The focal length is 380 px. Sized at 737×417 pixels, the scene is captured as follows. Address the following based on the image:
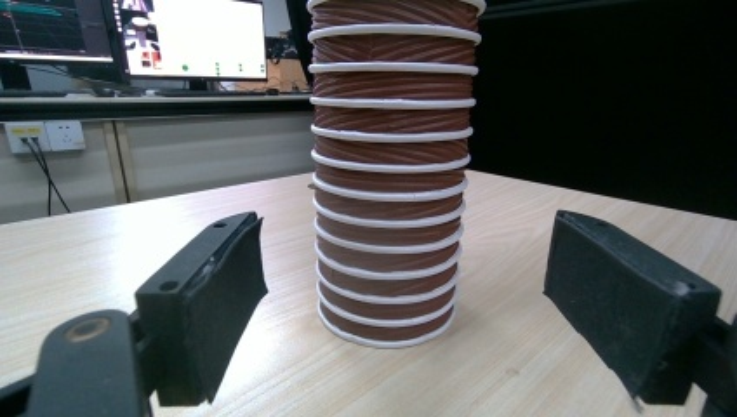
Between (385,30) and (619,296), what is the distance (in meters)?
0.131

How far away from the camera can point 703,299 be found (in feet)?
0.206

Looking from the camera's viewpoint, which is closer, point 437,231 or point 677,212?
point 437,231

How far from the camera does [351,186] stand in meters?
0.184

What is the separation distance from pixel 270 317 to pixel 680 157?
2.164ft

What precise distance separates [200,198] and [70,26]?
1395 millimetres

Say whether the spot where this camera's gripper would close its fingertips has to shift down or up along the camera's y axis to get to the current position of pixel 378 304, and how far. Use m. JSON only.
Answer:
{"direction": "down", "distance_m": 0.043}

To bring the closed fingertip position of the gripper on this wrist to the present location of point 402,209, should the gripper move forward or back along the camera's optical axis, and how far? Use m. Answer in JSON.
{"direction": "forward", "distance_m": 0.070}

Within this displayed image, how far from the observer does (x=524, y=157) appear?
0.757 metres

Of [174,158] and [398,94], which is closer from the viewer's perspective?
[398,94]

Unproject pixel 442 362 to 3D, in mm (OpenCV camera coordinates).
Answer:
(38, 80, 195)

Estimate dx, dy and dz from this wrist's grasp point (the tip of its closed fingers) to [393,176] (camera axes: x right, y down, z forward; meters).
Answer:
(0.002, -0.023, 0.065)

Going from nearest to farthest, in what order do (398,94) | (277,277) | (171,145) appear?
(398,94) → (277,277) → (171,145)

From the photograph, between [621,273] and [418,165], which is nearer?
[621,273]

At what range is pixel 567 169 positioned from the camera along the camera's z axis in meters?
0.701

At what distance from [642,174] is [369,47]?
2.098ft

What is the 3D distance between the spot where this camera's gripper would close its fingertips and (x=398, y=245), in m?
0.076

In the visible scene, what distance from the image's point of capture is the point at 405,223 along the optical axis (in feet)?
0.603

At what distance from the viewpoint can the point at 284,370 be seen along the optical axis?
0.189 m

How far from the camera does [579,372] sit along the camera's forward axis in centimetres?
18.9

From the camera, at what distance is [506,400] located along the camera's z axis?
0.563ft

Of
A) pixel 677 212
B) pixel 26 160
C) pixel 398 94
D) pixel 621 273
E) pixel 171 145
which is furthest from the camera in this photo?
pixel 171 145

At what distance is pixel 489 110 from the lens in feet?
2.592

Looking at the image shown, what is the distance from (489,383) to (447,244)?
0.070 meters

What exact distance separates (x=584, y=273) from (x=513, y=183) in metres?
0.505

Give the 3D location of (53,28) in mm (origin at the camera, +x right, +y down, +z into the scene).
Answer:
(-1118, -639, 1327)

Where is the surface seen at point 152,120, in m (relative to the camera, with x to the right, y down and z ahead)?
(-0.745, -0.304, 1.290)
